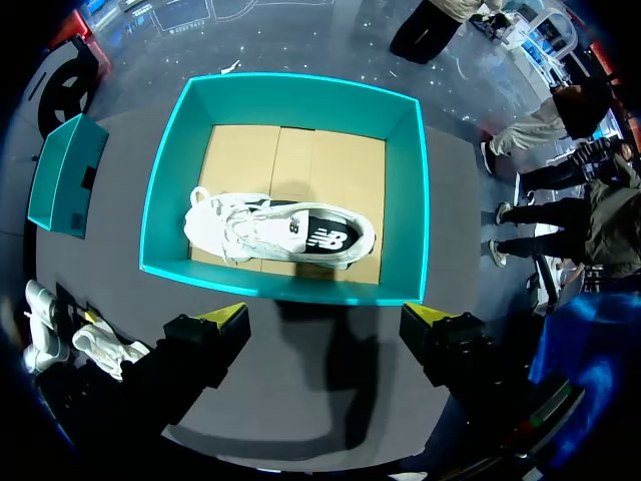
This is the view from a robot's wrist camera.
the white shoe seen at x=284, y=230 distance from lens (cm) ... 25.9
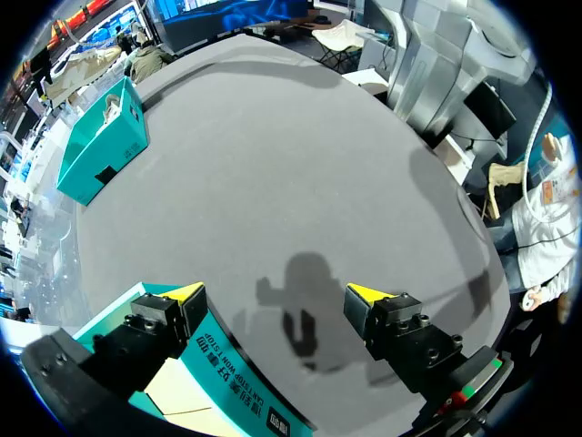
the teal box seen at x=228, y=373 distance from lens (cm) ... 18.1
